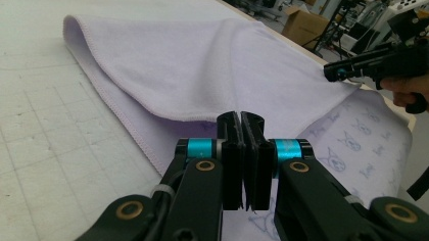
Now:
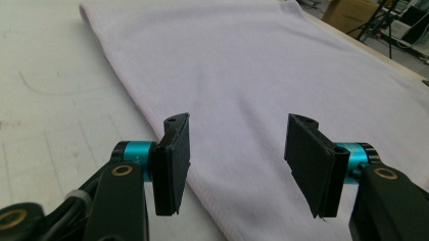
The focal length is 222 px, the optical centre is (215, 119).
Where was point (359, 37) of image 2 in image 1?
[315, 47]
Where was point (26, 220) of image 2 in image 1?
on the gripper
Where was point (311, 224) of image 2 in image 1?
hidden
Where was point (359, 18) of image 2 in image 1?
[313, 31]
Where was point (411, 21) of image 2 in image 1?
[357, 35]
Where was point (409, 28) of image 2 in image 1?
[355, 41]
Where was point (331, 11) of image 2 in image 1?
[290, 24]
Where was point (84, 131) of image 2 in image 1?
[29, 98]
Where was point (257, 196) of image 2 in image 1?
hidden
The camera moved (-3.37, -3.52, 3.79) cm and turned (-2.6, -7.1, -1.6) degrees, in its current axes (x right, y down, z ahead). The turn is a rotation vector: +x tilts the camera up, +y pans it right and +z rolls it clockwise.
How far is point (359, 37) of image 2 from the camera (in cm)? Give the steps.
In image 1: (315, 47)
Lens distortion: small
With the camera's turn undone = (315, 47) rotated by (2.6, 7.1, 1.6) degrees = (355, 34)
Disparity in x = 355 - 359 = -4 px, too small to triangulate
Depth: about 238.1 cm
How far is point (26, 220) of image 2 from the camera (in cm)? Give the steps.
In image 1: it moves with the camera, so can't triangulate
Depth: about 5.2 cm
